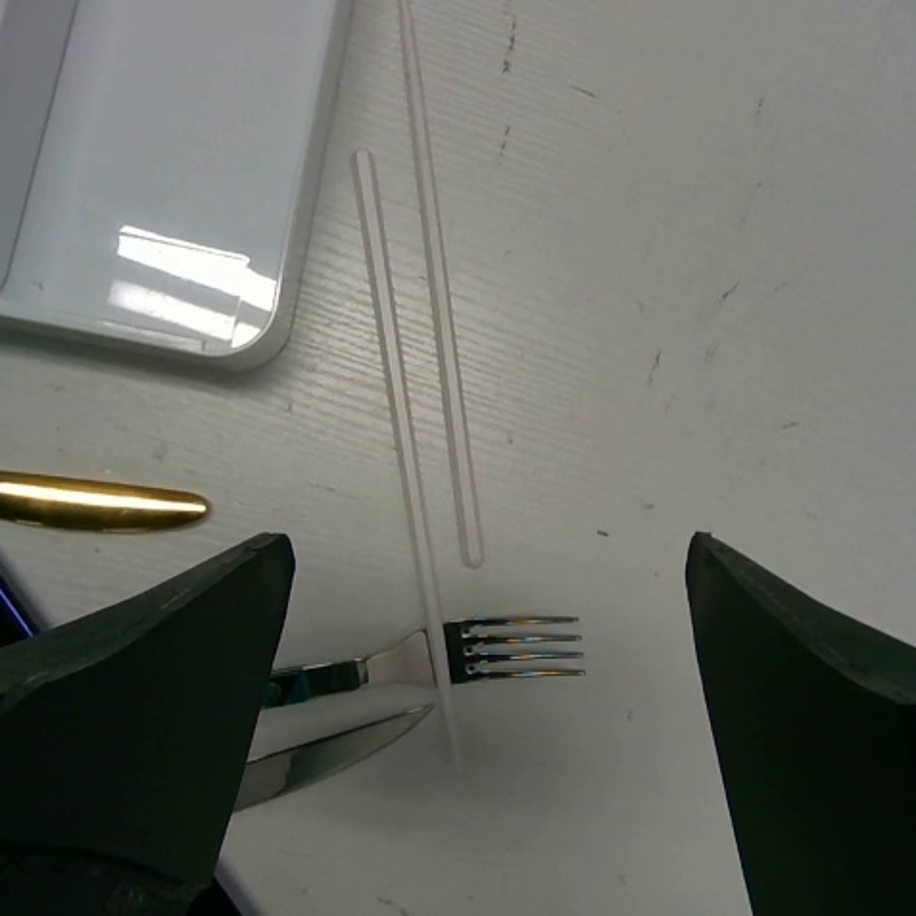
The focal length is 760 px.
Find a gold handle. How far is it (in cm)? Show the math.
Position in the image: (58, 504)
Edge pixels: (52, 526), (58, 476)
Span in pixels = √((58 − 52)² + (526 − 476)²) = 50 px
Real span ≈ 1.7 cm
Depth = focal length × real span ÷ span in pixels = 760 × 1.7 ÷ 50 = 25.8 cm
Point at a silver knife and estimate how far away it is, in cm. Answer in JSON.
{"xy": [331, 746], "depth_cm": 27.5}
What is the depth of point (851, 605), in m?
0.319
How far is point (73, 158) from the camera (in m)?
0.253
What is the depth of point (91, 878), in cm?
8.2
